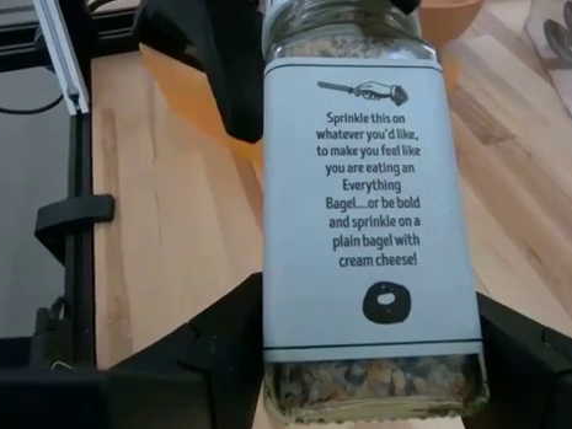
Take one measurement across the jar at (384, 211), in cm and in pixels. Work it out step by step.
Actual size ≈ 4.0 cm
Opposite edges: (265, 211), (460, 211)
Apparent size = 460 − 265 = 195 px
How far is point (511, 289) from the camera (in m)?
0.299
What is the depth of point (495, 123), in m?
0.415
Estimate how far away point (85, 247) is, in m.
0.321
